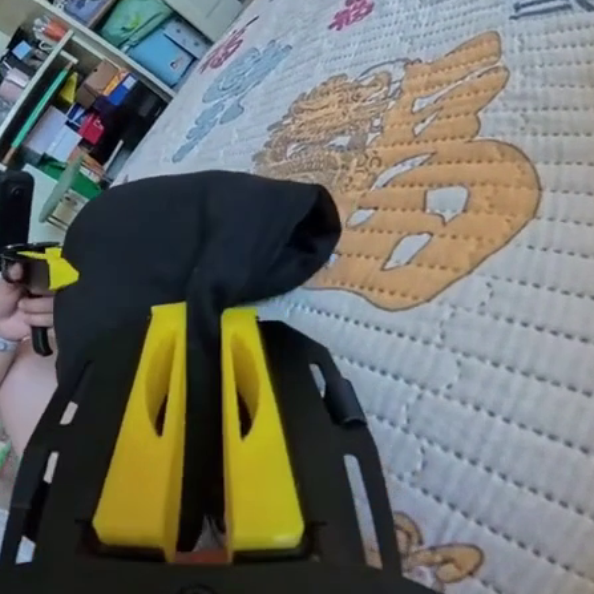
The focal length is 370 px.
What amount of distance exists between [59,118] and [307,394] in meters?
2.463

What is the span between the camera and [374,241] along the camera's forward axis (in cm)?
16.2

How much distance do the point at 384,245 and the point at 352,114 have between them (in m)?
0.104

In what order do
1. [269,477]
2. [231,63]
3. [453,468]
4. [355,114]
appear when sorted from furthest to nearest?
[231,63] > [355,114] > [453,468] > [269,477]

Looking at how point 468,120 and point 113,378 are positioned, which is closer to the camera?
point 113,378

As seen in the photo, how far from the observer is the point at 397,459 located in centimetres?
11.3

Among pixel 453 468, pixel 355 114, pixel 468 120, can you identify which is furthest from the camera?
pixel 355 114

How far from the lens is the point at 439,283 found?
0.134m

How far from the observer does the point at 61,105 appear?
184.2cm

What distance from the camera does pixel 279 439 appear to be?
74mm

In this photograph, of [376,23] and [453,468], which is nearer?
[453,468]

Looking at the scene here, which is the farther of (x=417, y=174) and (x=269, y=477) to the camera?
(x=417, y=174)

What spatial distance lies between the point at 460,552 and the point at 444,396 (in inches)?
1.84

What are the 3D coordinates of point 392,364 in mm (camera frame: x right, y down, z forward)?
(34, 23, 131)

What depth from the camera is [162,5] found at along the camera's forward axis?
175.9cm

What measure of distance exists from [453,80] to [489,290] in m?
0.120

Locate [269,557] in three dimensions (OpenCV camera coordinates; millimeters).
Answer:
(-3, 45, 56)

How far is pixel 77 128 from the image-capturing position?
1925 mm

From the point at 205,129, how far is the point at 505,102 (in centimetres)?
30.6

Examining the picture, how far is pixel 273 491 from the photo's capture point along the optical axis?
0.064m

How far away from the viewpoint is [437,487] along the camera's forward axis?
0.334 ft

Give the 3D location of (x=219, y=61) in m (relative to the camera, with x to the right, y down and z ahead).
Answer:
(-0.094, -0.343, 0.479)
